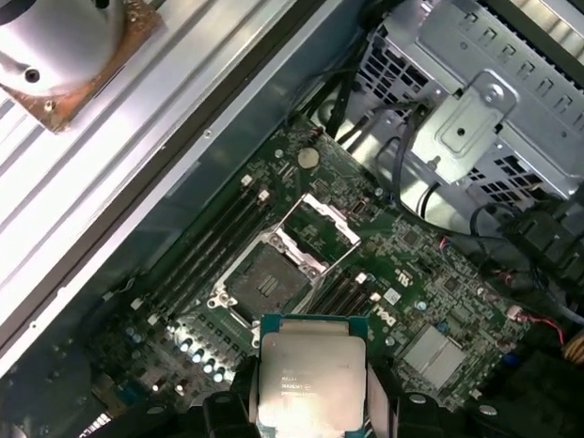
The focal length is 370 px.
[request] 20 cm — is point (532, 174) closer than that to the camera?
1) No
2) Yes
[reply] 1
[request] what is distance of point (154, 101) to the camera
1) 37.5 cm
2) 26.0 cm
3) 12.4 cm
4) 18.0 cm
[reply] 1
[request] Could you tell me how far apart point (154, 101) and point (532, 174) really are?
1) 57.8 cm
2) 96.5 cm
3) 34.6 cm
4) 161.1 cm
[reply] 3
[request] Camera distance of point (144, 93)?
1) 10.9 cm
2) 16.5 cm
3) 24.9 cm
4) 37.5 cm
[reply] 4
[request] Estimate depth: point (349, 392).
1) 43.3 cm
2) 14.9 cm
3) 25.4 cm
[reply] 2
